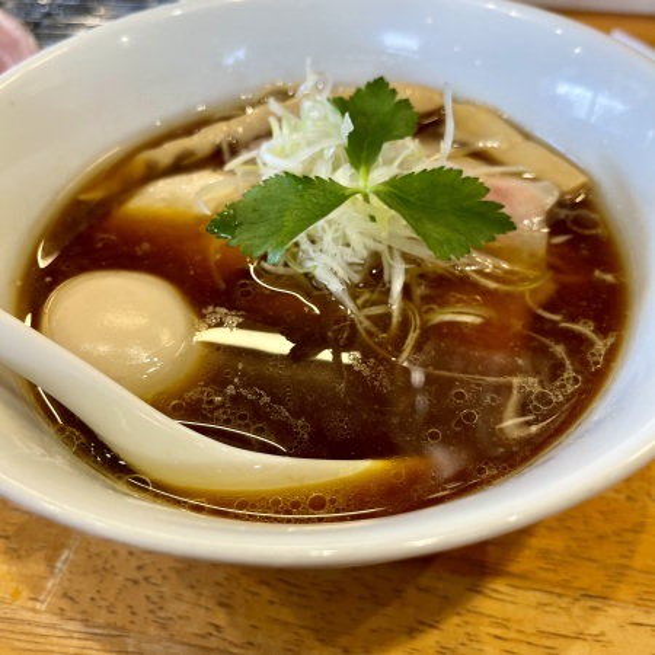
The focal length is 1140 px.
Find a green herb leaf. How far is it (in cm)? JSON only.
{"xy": [277, 213], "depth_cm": 31.1}
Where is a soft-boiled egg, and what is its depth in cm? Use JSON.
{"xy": [125, 328], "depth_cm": 30.7}
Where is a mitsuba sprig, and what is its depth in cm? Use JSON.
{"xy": [405, 194], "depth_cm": 31.0}
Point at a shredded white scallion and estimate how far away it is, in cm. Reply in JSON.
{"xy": [355, 217], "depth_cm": 32.2}
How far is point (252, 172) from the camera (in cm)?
35.2
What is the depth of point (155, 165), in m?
0.368
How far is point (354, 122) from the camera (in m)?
0.327
